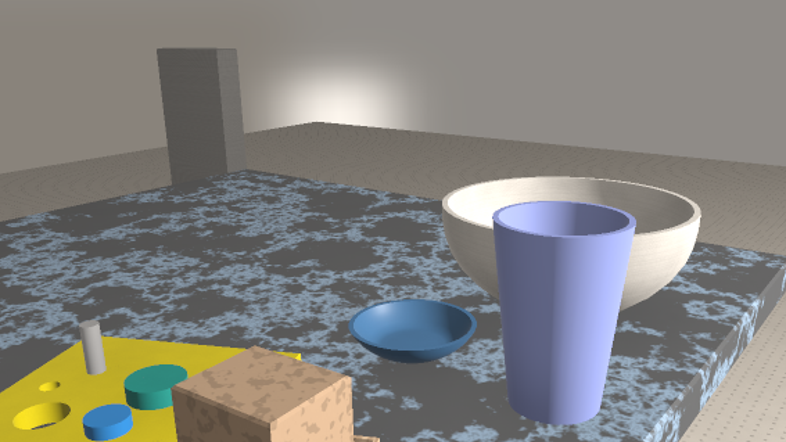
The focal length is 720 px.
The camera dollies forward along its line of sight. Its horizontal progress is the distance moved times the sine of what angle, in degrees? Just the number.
75
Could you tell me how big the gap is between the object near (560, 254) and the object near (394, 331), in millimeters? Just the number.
33
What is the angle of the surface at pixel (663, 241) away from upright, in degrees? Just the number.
2
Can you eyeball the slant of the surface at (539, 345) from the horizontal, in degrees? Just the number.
84
